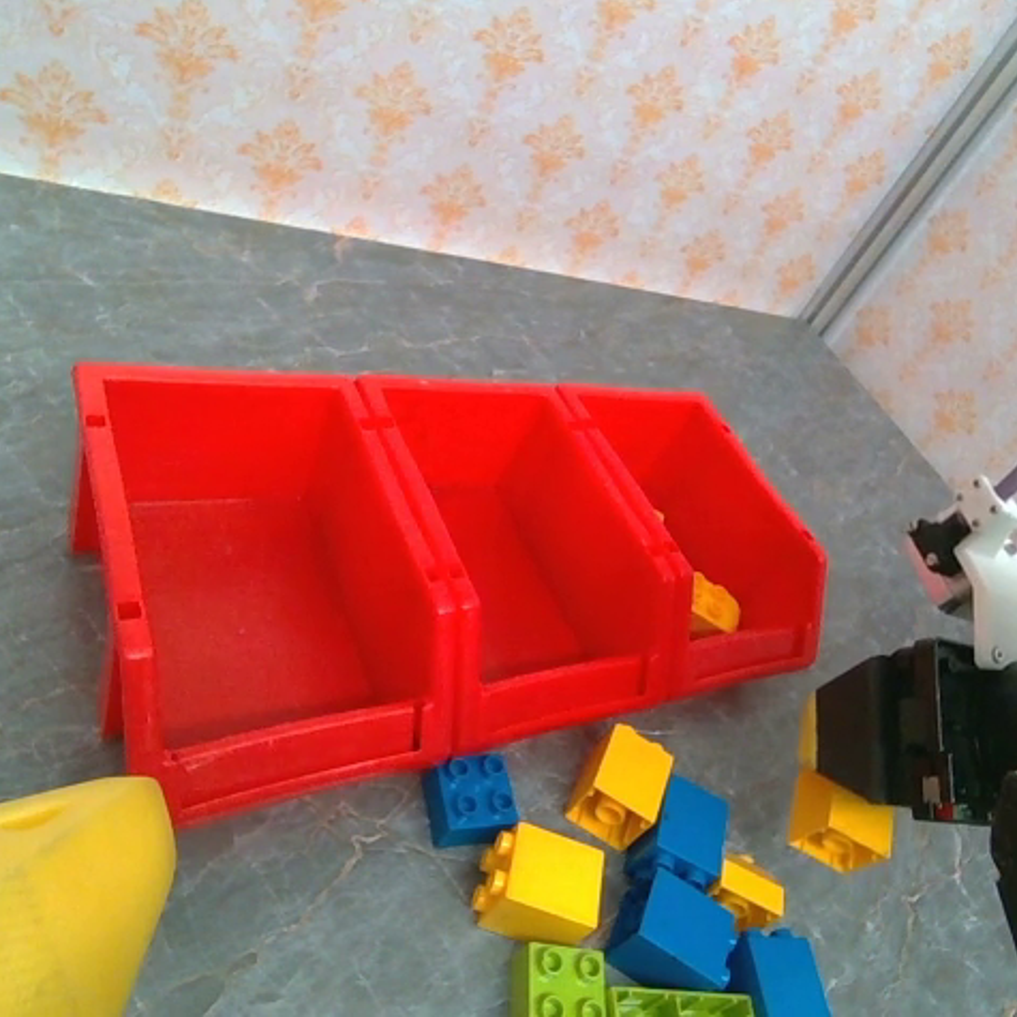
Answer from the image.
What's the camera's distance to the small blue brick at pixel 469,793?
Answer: 34.5 centimetres
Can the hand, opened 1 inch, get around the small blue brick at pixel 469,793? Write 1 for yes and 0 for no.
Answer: 0
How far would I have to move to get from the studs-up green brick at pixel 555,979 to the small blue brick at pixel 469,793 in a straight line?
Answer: 7.6 centimetres
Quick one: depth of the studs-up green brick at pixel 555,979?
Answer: 31.2 centimetres
